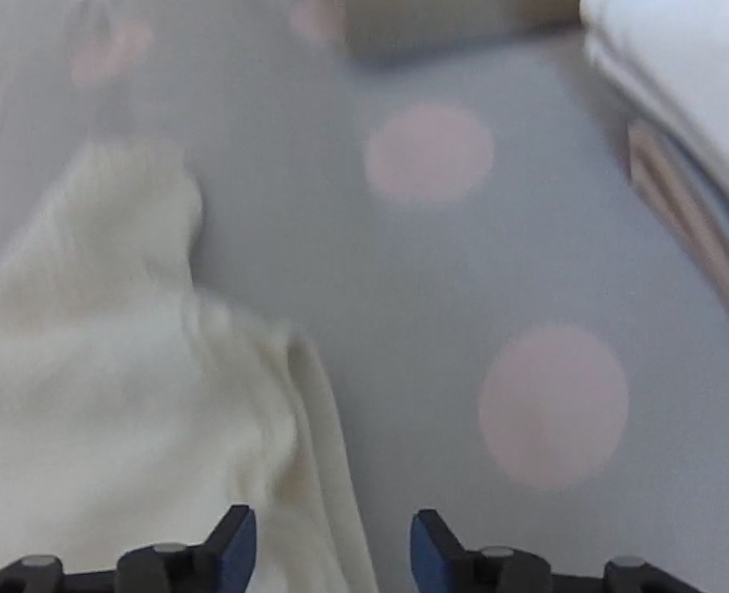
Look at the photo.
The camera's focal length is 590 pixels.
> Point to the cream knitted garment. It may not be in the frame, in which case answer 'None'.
26,394
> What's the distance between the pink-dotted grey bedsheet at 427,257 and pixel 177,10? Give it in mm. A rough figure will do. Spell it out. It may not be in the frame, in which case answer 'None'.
three hundred nine millimetres
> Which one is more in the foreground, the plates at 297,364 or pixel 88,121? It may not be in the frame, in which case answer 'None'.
None
